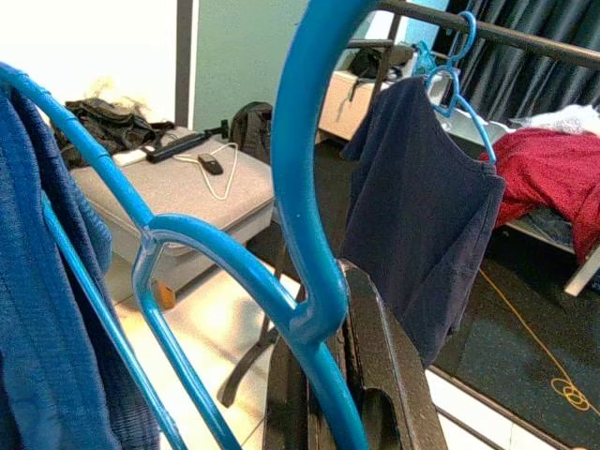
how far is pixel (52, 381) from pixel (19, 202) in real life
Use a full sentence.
In the real scene, pixel (19, 202) and pixel (52, 381) are separated by 7.9 cm, point to point.
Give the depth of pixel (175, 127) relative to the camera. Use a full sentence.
The picture puts pixel (175, 127) at a depth of 129.4 cm.
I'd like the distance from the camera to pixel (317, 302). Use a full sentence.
Pixel (317, 302) has a depth from the camera of 5.6 cm.
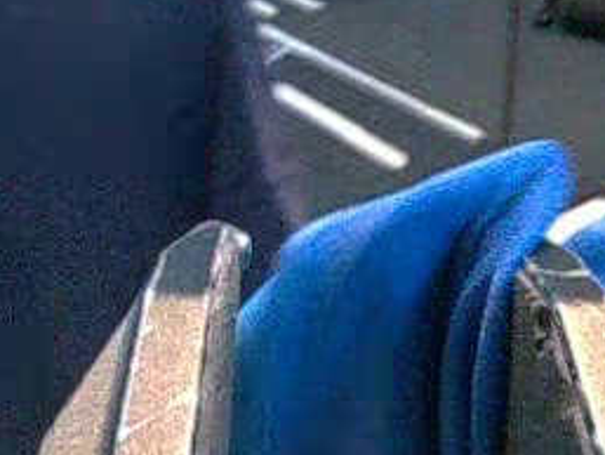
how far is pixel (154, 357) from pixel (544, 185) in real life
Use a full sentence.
In the real scene, pixel (544, 185) and pixel (154, 357) are separated by 4.6 cm, point to point.
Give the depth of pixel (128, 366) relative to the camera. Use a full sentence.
The picture puts pixel (128, 366) at a depth of 8.3 cm.
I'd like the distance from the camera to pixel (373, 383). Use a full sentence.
Pixel (373, 383) has a depth from the camera of 10.5 cm.
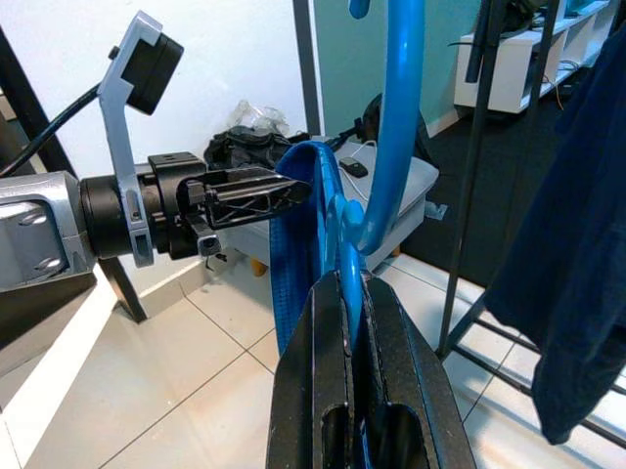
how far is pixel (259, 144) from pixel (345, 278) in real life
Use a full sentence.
In the real scene, pixel (345, 278) and pixel (259, 144) are separated by 103.7 cm, point to point.
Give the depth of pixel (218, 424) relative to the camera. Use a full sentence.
The picture puts pixel (218, 424) at a depth of 91.7 cm.
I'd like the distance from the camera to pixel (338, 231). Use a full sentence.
Pixel (338, 231) has a depth from the camera of 9.9 cm.
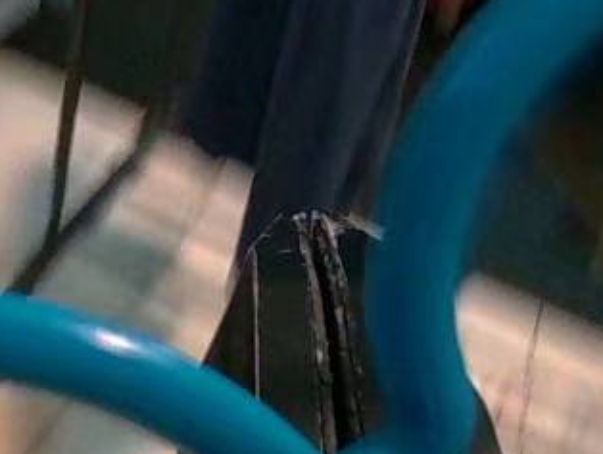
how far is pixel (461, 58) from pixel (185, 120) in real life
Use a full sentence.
In the real scene, pixel (185, 120) and pixel (461, 58) are separated by 66.8 cm, point to point.
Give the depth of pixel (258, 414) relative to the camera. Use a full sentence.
The picture puts pixel (258, 414) at a depth of 6.5 cm.
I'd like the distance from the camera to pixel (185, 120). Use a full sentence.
Pixel (185, 120) has a depth from the camera of 71.9 cm.
